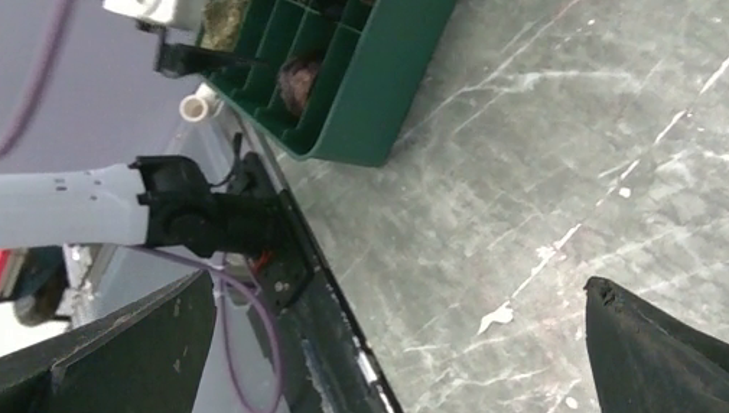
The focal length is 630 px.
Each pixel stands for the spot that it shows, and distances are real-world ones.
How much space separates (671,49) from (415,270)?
0.26 meters

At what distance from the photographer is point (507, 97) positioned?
1.586 feet

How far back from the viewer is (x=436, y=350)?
499mm

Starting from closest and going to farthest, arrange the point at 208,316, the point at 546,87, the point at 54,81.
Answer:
the point at 208,316
the point at 546,87
the point at 54,81

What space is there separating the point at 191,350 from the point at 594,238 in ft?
1.08

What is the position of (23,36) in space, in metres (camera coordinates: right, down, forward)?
(-0.388, -0.194, 0.751)

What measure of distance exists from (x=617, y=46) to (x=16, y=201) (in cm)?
49.9

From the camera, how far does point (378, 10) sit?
0.49 m

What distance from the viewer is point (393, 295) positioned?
0.55 meters

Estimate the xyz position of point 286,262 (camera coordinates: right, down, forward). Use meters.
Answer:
(-0.080, 0.058, 0.664)

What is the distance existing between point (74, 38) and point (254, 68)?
0.891ft

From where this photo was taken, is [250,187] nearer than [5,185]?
No

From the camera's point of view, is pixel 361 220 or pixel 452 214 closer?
pixel 452 214

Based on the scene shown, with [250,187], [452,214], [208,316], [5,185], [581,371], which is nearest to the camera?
[208,316]

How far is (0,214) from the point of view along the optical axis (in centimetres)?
54.9

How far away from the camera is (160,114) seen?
90.1 centimetres

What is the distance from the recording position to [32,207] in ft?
1.83

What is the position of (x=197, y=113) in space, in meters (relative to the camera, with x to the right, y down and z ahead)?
(-0.212, -0.119, 0.822)

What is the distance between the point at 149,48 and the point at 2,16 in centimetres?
16.1

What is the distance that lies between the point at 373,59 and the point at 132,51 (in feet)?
1.43

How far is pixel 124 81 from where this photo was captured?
846mm

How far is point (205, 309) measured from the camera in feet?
0.48

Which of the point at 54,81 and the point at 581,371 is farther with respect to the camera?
the point at 54,81
